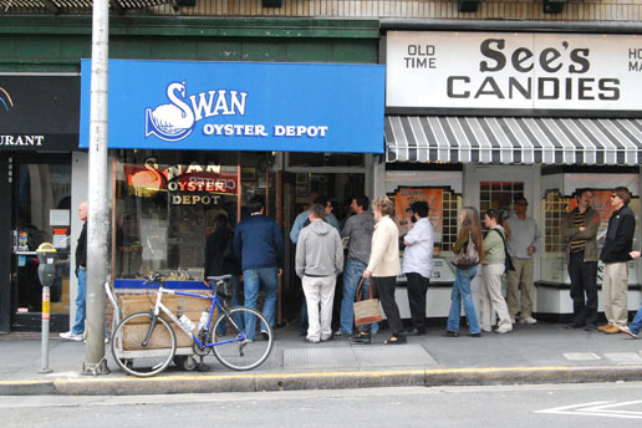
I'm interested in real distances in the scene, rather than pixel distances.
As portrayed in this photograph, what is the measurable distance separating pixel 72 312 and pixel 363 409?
5.75 meters

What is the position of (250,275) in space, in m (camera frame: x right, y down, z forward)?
(-0.94, 0.83, 10.68)

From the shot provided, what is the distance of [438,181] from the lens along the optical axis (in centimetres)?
1190

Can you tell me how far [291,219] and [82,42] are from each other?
4320 mm

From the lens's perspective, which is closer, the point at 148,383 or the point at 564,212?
the point at 148,383

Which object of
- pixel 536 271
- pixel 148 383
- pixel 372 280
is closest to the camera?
pixel 148 383

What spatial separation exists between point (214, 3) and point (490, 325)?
6.16m

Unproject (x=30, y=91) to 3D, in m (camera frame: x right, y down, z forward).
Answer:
(-4.13, -1.74, 11.28)

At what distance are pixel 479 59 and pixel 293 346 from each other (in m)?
5.00

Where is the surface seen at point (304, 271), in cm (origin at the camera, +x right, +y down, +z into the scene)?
(-22, 77, 1060)

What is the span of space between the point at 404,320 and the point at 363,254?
4.68ft

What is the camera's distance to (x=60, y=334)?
11.6 m

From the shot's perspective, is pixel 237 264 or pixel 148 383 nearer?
pixel 148 383

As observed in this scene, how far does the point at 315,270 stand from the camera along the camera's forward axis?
10514 millimetres

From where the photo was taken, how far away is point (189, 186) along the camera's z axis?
458 inches

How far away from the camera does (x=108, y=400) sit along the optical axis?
324 inches

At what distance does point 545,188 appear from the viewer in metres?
12.4

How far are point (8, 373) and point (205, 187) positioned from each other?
392cm

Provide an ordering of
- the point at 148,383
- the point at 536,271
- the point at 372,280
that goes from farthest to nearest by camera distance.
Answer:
the point at 536,271 → the point at 372,280 → the point at 148,383

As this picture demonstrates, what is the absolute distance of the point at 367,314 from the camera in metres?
10.2

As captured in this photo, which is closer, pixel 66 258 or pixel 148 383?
pixel 148 383

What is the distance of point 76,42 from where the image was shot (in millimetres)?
11550

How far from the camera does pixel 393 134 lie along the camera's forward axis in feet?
35.8
